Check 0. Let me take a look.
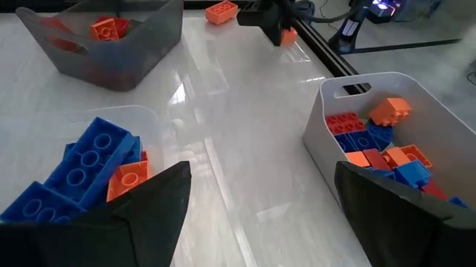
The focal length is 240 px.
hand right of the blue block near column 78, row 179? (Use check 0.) yes
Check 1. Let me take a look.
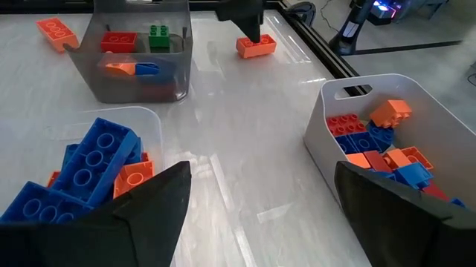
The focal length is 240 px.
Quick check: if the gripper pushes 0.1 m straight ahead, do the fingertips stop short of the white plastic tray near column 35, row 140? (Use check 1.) yes
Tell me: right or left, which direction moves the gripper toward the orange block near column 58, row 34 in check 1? left
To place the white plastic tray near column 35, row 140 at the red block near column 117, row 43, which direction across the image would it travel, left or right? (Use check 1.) right
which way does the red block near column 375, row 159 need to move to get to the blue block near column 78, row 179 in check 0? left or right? left
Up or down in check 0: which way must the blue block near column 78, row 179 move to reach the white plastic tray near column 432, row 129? up
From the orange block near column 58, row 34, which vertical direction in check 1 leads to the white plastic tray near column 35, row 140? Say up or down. down
